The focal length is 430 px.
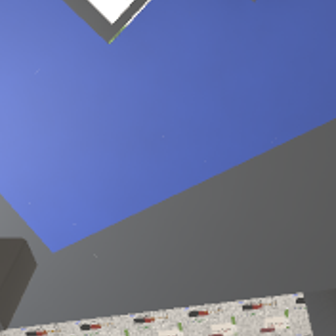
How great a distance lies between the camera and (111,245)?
0.495 m

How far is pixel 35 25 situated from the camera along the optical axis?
0.402 meters

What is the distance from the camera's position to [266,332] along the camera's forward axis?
174.4cm

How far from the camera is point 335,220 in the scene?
44.7cm

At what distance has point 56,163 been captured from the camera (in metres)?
0.458

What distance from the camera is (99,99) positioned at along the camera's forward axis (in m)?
0.423

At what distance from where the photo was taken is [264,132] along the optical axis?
414 mm

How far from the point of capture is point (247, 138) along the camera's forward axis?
1.376 ft
